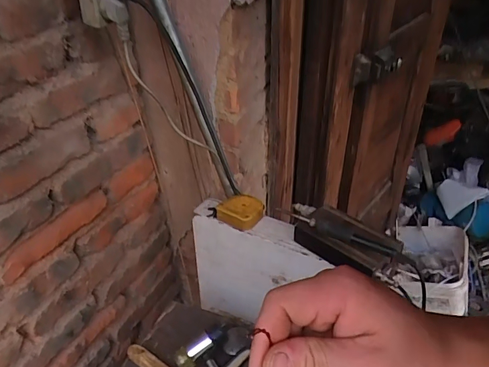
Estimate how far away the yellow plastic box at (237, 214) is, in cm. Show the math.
Edges: (215, 210), (264, 210)
True size: about 8.7 cm
Apparent size = 264 - 215 = 49 px
Focal length: about 390 px
Distance = focal length * true size / apparent size = 390 * 8.7 / 49 = 69.2 cm
